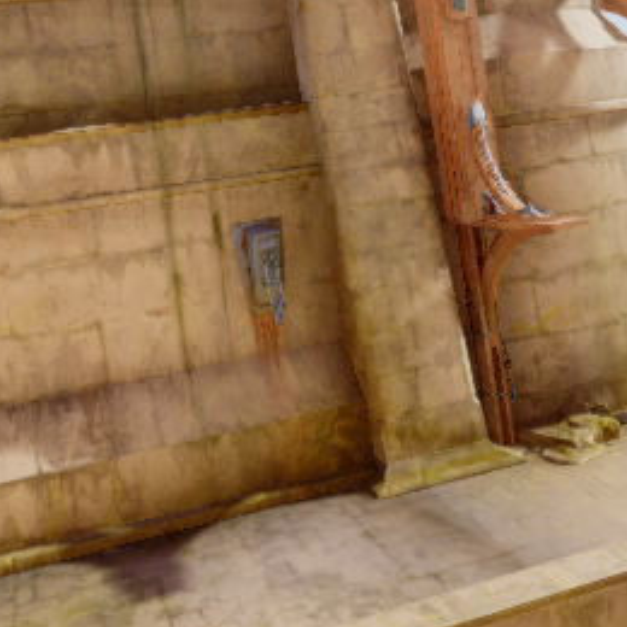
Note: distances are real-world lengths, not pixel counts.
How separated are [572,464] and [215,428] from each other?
3.38 m

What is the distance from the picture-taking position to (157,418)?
24.9 ft

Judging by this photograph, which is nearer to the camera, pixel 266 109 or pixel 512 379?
pixel 266 109

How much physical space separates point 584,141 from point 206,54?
4.30 metres

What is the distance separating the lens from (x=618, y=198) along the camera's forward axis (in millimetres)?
9121

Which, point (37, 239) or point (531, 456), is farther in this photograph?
point (531, 456)

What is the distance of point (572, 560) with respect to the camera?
21.0 ft

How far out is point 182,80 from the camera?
24.9ft

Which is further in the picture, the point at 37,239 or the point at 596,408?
the point at 596,408

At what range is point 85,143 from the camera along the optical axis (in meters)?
7.18

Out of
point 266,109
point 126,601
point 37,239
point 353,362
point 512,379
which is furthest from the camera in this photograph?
point 512,379

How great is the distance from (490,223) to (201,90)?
316 centimetres

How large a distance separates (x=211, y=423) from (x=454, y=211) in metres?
3.27

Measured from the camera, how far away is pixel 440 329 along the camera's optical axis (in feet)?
26.7

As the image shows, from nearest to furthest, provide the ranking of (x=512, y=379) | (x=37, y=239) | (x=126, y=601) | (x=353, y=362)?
(x=126, y=601) → (x=37, y=239) → (x=353, y=362) → (x=512, y=379)

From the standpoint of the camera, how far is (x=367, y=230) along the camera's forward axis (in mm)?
7848

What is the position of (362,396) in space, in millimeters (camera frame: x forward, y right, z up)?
(8148, 453, -752)

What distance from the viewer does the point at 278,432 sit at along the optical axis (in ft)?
25.8

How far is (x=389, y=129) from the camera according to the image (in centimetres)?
790

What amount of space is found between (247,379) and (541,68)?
4.59 meters

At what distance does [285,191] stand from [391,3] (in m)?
2.30

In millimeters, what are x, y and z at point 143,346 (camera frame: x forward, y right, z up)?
(7691, -1693, -282)

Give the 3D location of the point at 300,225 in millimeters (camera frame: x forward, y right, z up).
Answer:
(8067, -152, 951)
